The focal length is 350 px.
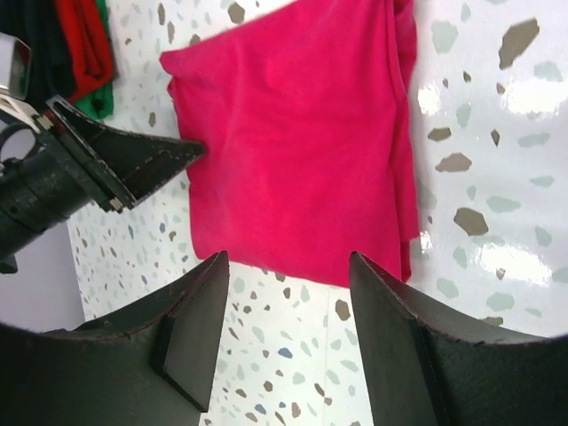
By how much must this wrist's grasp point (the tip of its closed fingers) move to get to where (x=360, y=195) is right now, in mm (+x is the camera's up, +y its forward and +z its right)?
(33, 90, 49)

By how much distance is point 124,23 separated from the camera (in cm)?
40.3

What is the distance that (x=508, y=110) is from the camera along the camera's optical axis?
19.3 cm

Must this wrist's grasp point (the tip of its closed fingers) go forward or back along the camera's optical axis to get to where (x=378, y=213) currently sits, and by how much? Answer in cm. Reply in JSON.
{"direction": "forward", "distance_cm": 8.3}

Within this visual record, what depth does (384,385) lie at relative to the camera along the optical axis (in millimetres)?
95

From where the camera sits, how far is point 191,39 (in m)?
0.338

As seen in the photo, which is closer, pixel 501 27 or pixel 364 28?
pixel 501 27

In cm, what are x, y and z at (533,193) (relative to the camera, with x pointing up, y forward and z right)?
(1.4, 19.4, 13.7)

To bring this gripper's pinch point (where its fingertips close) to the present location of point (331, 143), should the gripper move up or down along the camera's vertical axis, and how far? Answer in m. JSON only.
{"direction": "up", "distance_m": 0.072}

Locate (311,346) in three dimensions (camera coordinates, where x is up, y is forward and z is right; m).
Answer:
(-0.121, 0.330, 0.020)

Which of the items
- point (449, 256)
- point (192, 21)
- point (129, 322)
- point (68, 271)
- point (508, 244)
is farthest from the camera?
point (68, 271)

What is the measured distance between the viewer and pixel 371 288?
0.363ft

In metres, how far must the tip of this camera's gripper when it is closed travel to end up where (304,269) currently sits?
0.134

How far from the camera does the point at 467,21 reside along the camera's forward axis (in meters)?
0.196

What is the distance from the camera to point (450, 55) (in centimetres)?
20.4

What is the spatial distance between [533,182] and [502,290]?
69mm

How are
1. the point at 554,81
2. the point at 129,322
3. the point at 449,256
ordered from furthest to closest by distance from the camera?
the point at 449,256 > the point at 554,81 > the point at 129,322

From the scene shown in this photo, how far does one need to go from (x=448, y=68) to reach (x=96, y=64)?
0.399 meters

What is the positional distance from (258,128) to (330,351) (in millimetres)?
205

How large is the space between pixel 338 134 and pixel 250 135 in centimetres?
7.1

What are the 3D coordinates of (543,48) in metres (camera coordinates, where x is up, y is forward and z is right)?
(0.088, 0.178, 0.130)

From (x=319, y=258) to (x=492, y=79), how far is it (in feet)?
0.527

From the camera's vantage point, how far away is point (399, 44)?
0.212 metres

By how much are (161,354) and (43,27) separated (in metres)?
0.477

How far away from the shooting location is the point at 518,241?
204 millimetres

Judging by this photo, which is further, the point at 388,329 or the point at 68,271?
the point at 68,271

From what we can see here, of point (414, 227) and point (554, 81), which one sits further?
point (414, 227)
